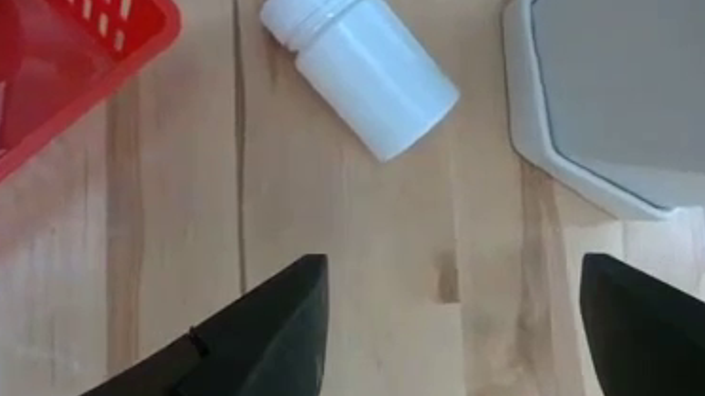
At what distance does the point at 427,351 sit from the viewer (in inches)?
9.68

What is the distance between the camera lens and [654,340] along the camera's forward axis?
78 mm

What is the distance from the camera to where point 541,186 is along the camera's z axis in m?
0.269

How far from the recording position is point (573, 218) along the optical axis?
0.273 m

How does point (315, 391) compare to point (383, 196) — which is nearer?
point (315, 391)

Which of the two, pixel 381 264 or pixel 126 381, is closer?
pixel 126 381

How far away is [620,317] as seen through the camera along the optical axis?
3.45 inches

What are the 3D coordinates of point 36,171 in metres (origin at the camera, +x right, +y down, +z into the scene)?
(-0.103, -0.009, 0.212)

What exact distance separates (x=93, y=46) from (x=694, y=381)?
210mm

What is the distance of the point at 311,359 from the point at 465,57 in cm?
19.9

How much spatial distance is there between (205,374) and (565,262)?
0.231 metres

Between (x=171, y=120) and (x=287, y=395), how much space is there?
16.3 cm

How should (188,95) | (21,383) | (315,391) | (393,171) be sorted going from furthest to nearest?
1. (393,171)
2. (188,95)
3. (21,383)
4. (315,391)

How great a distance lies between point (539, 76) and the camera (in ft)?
0.808

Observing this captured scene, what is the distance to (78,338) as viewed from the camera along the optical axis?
0.691 feet

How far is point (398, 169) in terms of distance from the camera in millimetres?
250

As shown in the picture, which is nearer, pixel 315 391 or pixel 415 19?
pixel 315 391

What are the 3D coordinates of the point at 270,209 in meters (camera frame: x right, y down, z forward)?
(-0.030, 0.004, 0.233)

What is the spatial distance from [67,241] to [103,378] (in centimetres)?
4.6

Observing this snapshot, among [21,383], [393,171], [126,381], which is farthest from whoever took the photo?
[393,171]

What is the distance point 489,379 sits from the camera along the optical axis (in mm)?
252

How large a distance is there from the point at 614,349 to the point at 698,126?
0.116 meters

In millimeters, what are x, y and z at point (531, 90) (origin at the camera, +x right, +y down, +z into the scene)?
(74, -45, 248)
